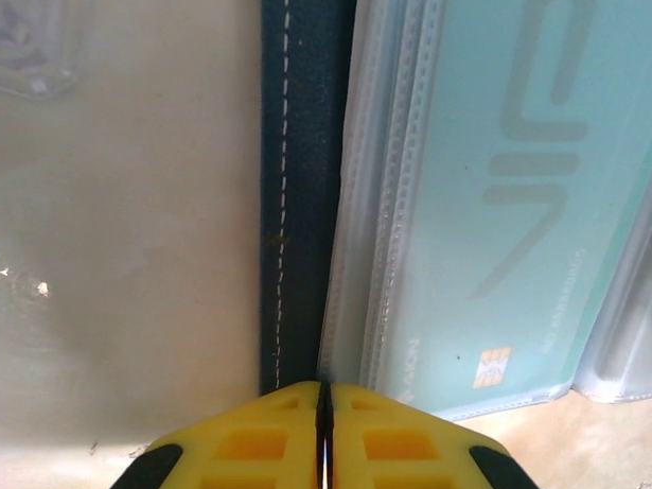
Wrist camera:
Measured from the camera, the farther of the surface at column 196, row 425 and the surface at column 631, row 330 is the surface at column 631, row 330.
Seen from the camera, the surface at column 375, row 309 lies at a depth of 7.9 cm.
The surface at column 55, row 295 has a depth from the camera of 7.0 cm.
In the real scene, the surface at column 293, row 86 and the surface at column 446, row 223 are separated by 3.5 cm, point to point.
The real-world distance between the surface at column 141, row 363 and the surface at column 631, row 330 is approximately 11.0 cm.
